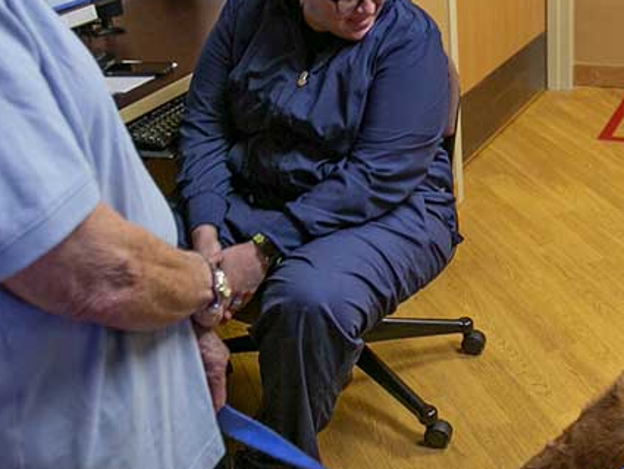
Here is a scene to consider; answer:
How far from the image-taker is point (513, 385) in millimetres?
2396

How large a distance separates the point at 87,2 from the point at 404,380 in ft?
3.91

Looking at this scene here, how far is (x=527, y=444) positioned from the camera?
221 cm

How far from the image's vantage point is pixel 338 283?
6.36ft

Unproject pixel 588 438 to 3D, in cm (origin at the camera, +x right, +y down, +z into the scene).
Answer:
(44, 33, 164)

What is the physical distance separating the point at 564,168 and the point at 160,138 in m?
1.70

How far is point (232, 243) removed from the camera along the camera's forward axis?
2039 millimetres

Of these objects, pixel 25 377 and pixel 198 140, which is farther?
pixel 198 140

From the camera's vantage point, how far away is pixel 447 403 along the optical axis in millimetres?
2370

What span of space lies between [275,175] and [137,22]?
92cm

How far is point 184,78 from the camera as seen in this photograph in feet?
7.69

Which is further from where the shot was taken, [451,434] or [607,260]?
[607,260]

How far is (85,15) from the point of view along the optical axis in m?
2.59

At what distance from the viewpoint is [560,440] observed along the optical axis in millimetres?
1707

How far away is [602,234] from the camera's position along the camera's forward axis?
3.00 metres

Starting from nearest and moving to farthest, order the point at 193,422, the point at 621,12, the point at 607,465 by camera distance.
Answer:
the point at 193,422 → the point at 607,465 → the point at 621,12

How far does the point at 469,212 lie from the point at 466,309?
1.89ft

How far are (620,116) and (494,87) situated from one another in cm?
56

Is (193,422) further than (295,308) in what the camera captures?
No

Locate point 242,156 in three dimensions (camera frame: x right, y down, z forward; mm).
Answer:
(-135, -163, 2157)

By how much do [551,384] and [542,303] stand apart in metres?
0.36

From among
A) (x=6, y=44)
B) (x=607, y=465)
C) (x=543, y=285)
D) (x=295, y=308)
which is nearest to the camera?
(x=6, y=44)

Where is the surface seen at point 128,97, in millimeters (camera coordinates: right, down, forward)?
(-372, -289, 2216)
